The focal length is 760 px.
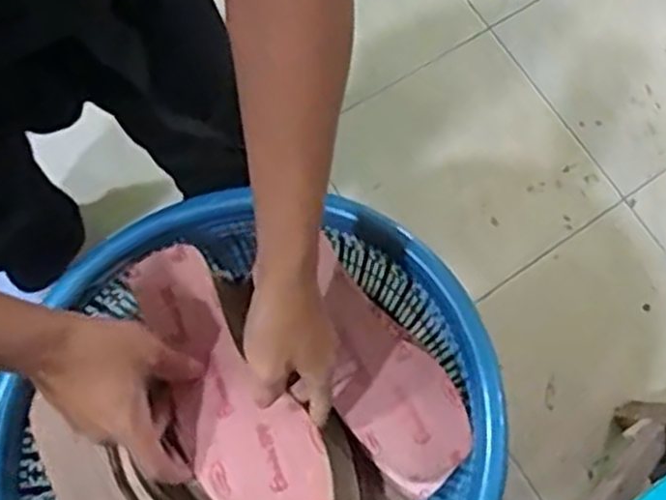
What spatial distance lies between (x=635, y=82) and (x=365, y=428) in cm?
89.7

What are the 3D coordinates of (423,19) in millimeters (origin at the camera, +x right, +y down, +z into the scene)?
(160, -410, 1316)

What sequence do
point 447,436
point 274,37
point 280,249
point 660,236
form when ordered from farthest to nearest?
point 660,236, point 447,436, point 280,249, point 274,37

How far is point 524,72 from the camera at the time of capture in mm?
1279

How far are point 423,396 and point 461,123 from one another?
725mm

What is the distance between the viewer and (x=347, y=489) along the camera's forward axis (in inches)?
25.10

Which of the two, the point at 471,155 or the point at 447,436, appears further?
the point at 471,155

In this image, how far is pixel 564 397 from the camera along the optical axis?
3.806 feet

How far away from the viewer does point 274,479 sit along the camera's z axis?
601 mm

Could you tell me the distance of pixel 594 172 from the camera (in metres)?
1.22

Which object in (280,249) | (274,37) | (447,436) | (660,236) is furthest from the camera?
(660,236)

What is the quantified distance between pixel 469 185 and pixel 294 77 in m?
0.86

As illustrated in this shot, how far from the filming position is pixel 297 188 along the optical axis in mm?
473

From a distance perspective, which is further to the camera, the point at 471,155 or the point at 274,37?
the point at 471,155

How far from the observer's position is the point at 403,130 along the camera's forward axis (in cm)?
128.5

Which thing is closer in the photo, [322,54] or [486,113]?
[322,54]

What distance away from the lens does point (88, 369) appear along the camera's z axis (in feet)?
1.79

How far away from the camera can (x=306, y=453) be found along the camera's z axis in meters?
0.60

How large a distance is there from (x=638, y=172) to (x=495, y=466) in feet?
2.54

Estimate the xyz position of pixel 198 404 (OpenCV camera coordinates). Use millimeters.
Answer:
(-94, 110, 613)

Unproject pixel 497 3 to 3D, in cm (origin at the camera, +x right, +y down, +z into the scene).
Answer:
(29.7, -44.8, 132.0)

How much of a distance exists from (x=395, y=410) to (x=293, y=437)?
8.7 cm

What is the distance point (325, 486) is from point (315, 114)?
291 millimetres
